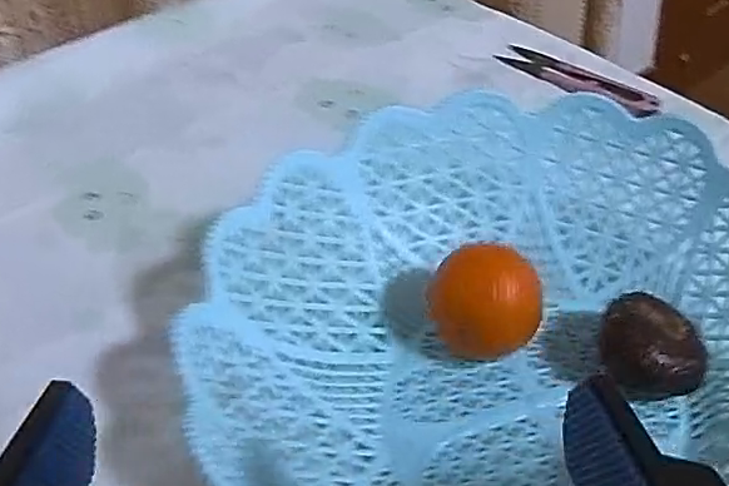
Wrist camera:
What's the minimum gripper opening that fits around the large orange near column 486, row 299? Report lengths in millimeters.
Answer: That'd be about 37 millimeters.
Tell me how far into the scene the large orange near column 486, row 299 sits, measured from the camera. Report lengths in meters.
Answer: It's about 0.237 meters away.
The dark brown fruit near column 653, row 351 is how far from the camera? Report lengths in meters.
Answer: It's about 0.225 meters away.
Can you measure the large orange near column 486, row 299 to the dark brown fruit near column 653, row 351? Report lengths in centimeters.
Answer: Straight line: 5.7 centimeters.
